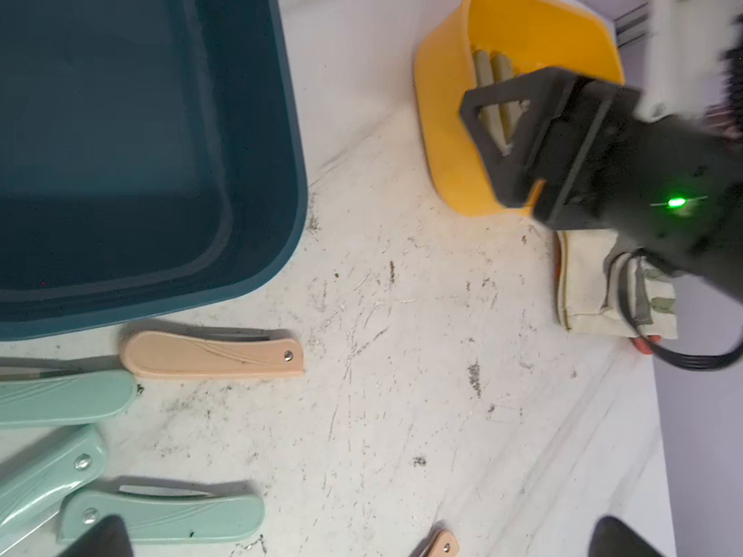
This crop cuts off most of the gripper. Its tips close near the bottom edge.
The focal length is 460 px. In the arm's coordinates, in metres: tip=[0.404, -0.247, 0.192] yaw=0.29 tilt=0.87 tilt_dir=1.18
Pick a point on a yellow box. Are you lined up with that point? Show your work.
Yellow box: at (505, 20)
Where the gripper would land if it went straight down: (162, 439)
Offset right in the image ≈ 0.242 m
Offset up in the image ≈ 0.305 m
Image right, in the arm's axes = (cos(yaw), sin(yaw)) = (cos(0.29), sin(0.29)) = (0.958, 0.286)
Image up, in the arm's axes = (-sin(yaw), cos(yaw)) = (-0.286, 0.958)
Move = offset right × image right + offset up × image up = 0.242 × (0.958, 0.286) + 0.305 × (-0.286, 0.958) = (0.145, 0.361) m
Goal = tip + move = (0.404, -0.247) + (0.145, 0.361) = (0.549, 0.114) m
Length of the move = √(0.145² + 0.361²) = 0.389 m
Lined up (within 0.02 m)? 0.389 ≥ 0.02, so no
